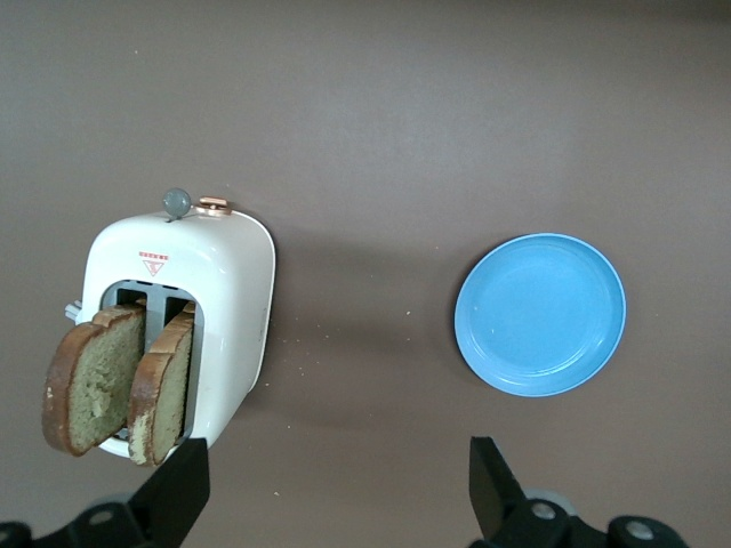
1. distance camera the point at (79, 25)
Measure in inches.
18.6in
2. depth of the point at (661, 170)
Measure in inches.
19.8in
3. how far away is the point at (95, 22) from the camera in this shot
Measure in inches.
18.5in
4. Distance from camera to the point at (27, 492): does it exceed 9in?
Yes
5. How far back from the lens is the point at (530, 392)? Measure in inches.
21.3in
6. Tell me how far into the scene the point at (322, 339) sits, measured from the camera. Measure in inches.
21.4in
